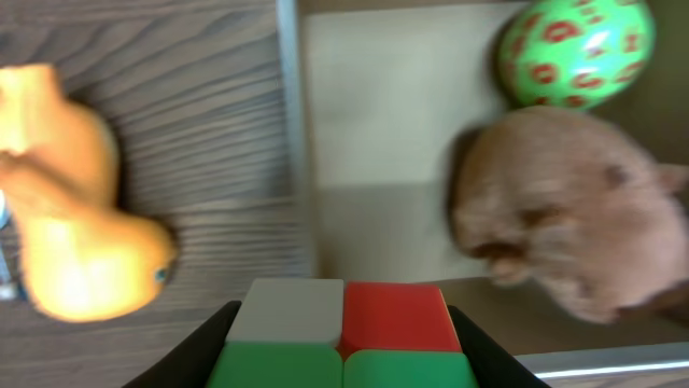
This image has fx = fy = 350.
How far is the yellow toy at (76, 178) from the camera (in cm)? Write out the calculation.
Actual size: about 13.5 cm
Endpoints: (48, 65), (112, 316)
Size in the image = sqrt((112 - 48)^2 + (316 - 65)^2) = 259 px
Distance = focal length * actual size / size in the image = 350 * 13.5 / 259 = 18.2 cm
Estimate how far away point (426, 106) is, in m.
0.224
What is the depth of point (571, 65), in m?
0.168
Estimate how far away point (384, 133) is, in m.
0.226
